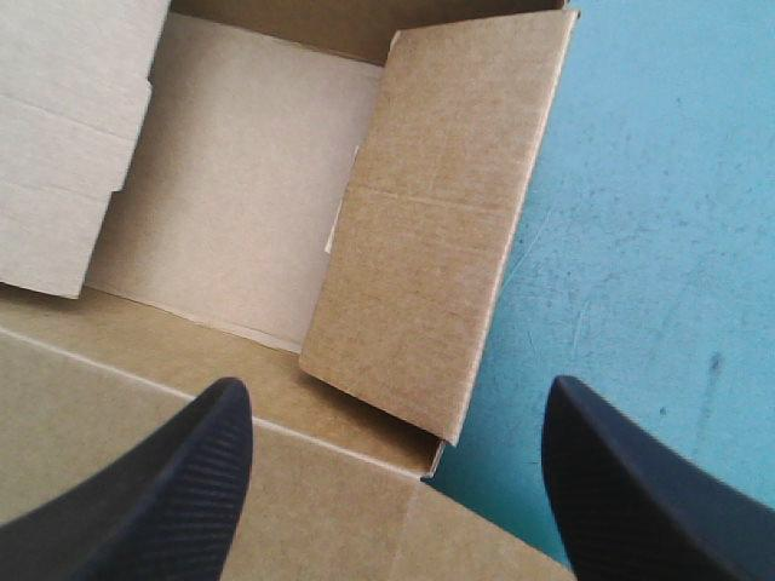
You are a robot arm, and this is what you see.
Determine if the end effector, advanced 0.1 m along its pointing direction, would still be short of the box @ column 213, row 279. Reply YES or NO.
YES
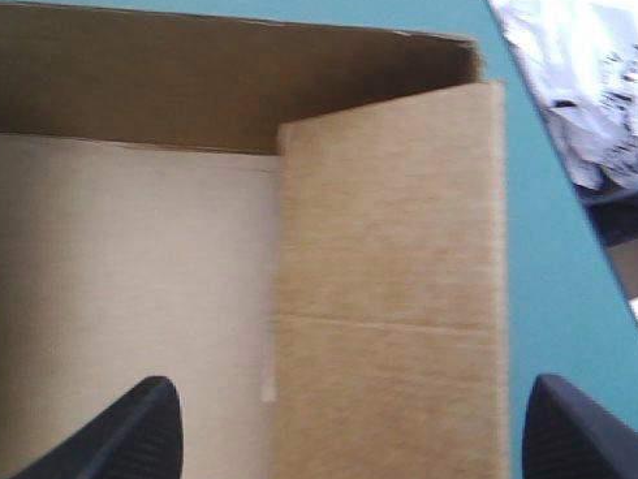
Determine if the end effector, advanced 0.4 m along its pointing direction, would still be short of the box @ column 132, row 181. Reply YES or NO.
NO
